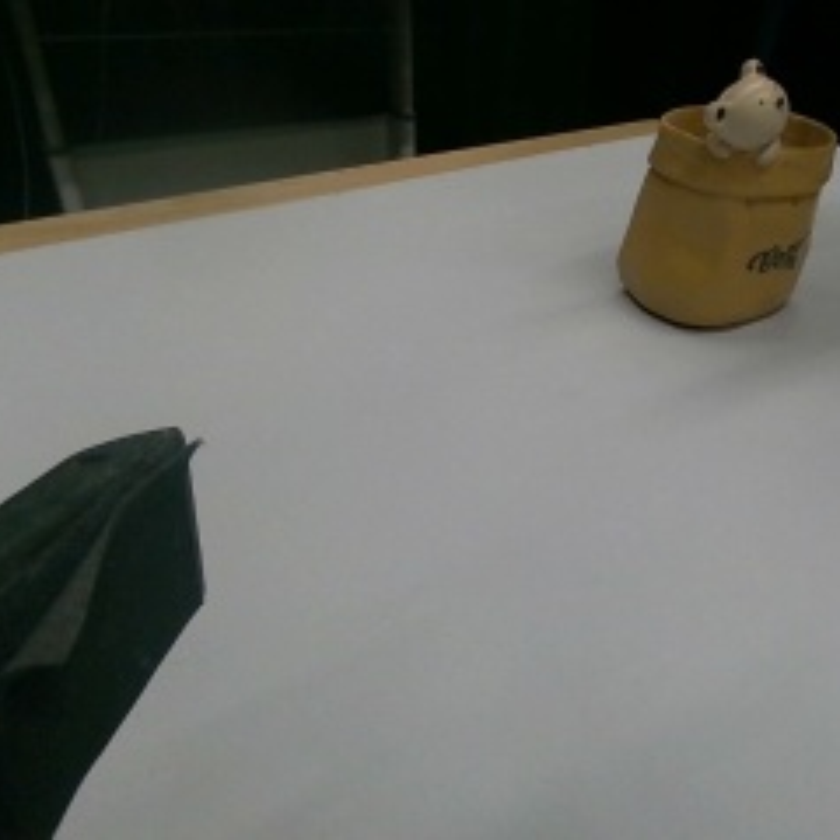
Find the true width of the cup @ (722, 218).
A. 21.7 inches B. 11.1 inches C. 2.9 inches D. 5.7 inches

C

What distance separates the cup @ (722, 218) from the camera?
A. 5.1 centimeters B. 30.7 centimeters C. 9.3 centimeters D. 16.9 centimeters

B

